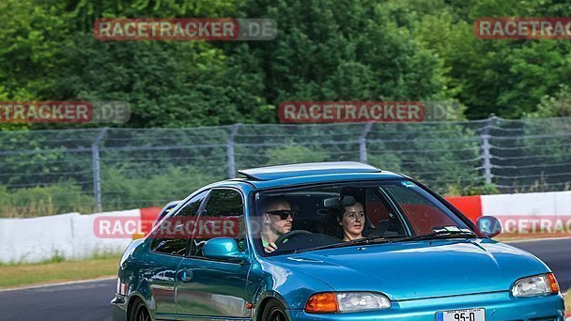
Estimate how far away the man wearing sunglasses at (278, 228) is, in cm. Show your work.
Edge pixels: (273, 197), (272, 252)
True span ≈ 38.2 cm
Apparent span = √((273 - 272)² + (252 - 197)²) = 55 px
Focal length ≈ 2820 px
Distance from the camera = focal length × true span / apparent span = 2820 × 38.2 / 55 = 1958.6 cm
